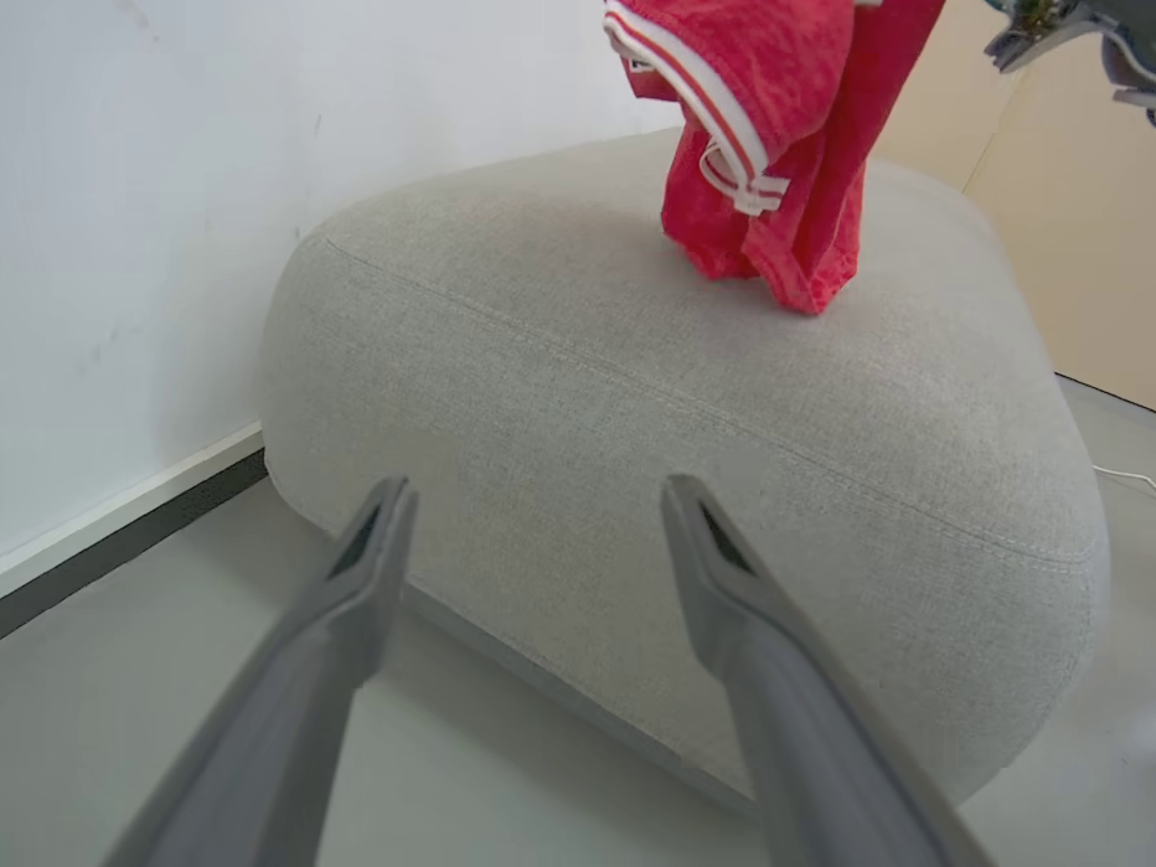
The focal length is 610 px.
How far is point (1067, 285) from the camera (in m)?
1.173
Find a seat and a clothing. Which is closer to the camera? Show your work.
Seat: pixel (672, 445), depth ≈ 31.7 cm
Clothing: pixel (769, 137), depth ≈ 25.4 cm
Comparison: 25.4 < 31.7
Closer: clothing
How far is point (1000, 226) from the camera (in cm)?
119.2
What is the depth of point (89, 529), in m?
0.487
